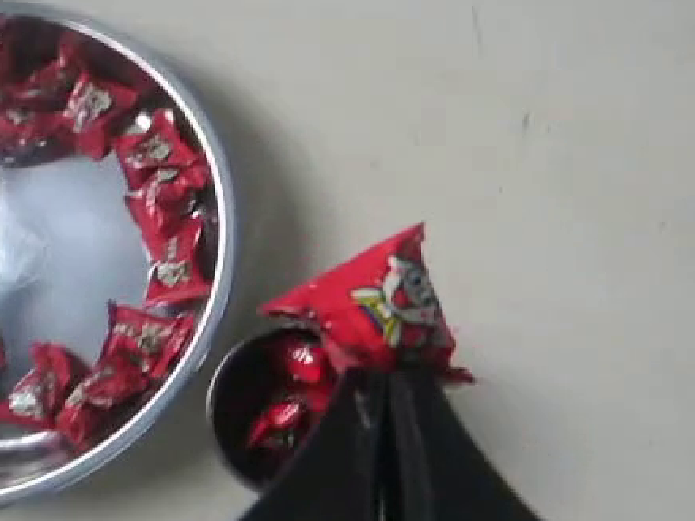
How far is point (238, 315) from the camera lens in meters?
0.38

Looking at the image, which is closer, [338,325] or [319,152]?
[338,325]

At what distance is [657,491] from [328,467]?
1.056 ft

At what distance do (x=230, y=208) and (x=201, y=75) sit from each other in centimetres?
9.3

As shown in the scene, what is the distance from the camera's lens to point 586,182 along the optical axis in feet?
1.26

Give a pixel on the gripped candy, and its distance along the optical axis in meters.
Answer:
(372, 303), 0.120 meters

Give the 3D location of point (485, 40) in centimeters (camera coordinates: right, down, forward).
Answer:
(7.2, -11.5, 39.9)

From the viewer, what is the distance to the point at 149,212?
1.255 feet

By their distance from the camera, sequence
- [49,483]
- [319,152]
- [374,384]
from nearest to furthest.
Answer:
[374,384], [49,483], [319,152]

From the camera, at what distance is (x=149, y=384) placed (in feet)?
1.20

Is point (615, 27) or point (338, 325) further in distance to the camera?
point (615, 27)

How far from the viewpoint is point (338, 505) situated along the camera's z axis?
80 millimetres

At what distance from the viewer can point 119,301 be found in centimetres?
38.4

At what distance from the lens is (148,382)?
14.39 inches

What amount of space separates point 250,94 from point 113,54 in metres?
0.07

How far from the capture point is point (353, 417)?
0.325 ft

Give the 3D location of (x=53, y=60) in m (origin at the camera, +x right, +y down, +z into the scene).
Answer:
(-0.141, -0.096, 0.380)

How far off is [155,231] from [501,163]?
0.568 feet
